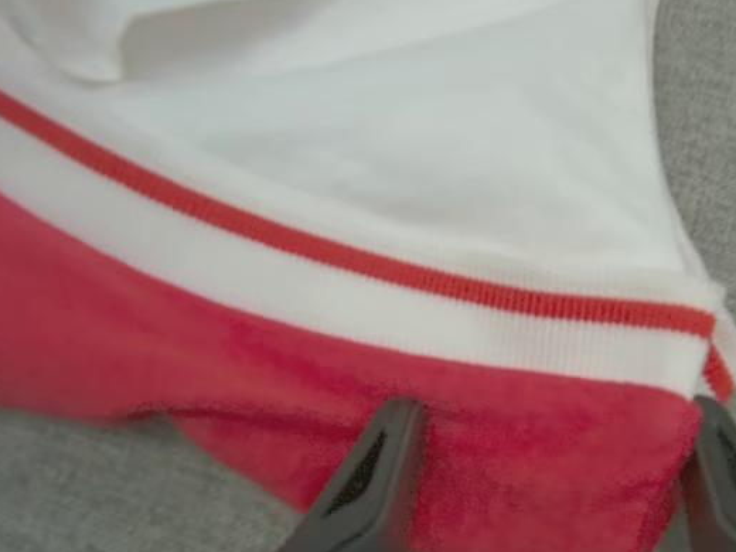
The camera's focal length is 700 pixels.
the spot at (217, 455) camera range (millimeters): 112
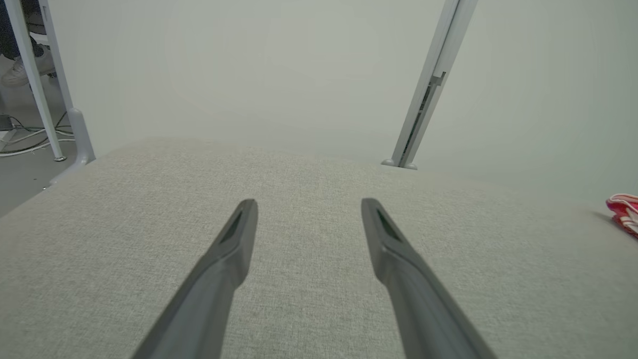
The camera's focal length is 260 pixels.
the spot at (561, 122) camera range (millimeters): 731
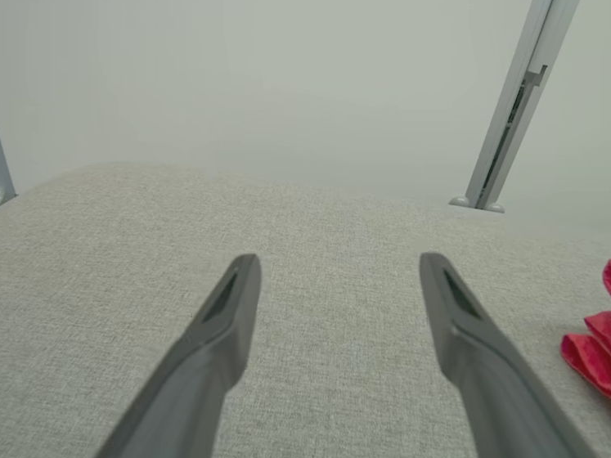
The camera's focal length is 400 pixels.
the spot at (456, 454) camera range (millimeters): 183
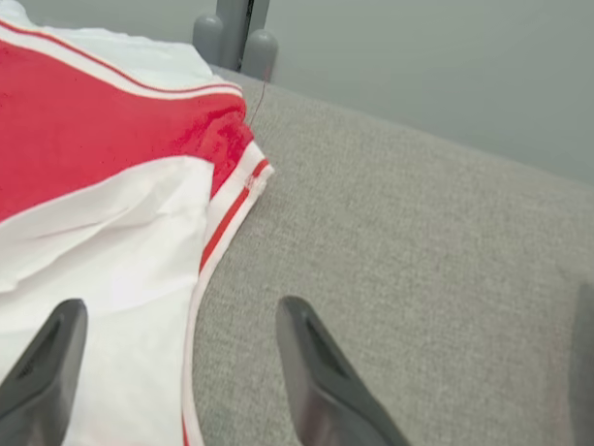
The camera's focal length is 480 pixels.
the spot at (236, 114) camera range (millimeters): 247
